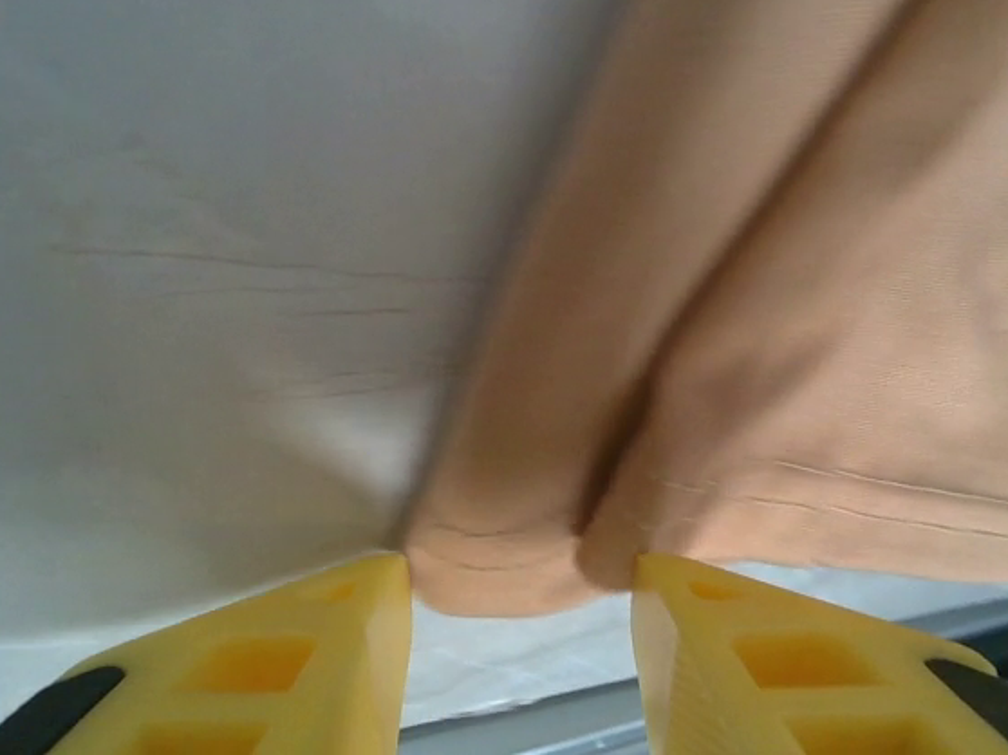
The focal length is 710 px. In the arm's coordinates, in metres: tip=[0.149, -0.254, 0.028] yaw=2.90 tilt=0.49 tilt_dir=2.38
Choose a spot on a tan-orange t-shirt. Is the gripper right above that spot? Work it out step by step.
Tan-orange t-shirt: pixel (815, 340)
Going straight down, the gripper lands at: (498, 547)
Gap right in the picture ≈ 0.042 m
Gap up in the picture ≈ 0.027 m
Picture right, in the arm's axes = (cos(yaw), sin(yaw)) = (cos(2.90), sin(2.90)) = (-0.971, 0.239)
Picture up, in the arm's axes = (-sin(yaw), cos(yaw)) = (-0.239, -0.971)
Move = gap right * picture right + gap up * picture up = 0.042 * (-0.971, 0.239) + 0.027 * (-0.239, -0.971) = (-0.047, -0.016) m
Target = tip + move = (0.149, -0.254) + (-0.047, -0.016) = (0.102, -0.270) m
Length of the move = sqrt((-0.047)^2 + (-0.016)^2) = 0.050 m
Lined up (within 0.02 m)? 0.050 >= 0.02, so no
